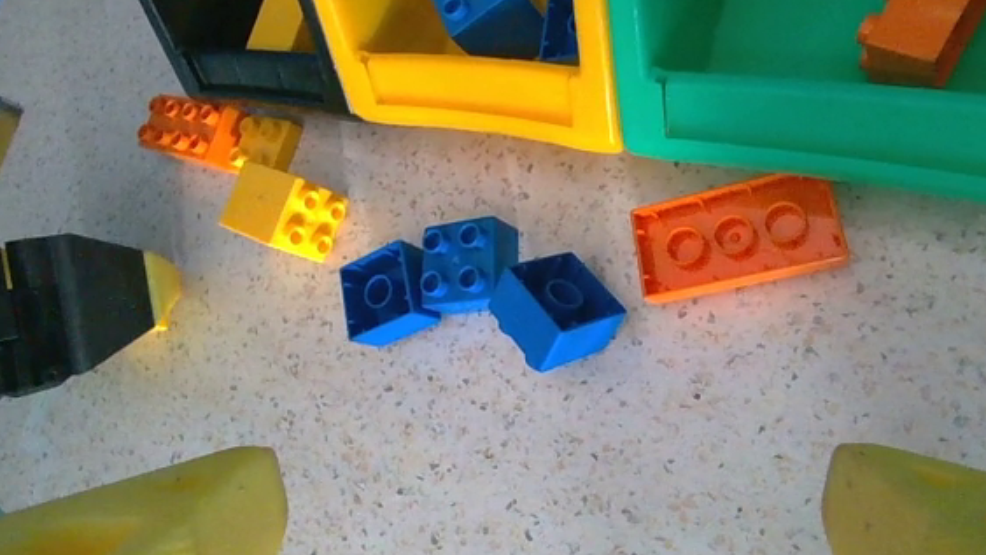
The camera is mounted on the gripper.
Moving from the orange brick located at <762, 228> to the blue brick located at <552, 307>, does the horizontal pixel coordinate increase?
=> No
Moving the orange brick located at <762, 228> the least distance sideways to touch a side border, which border, right or left, would it touch?
=> Right
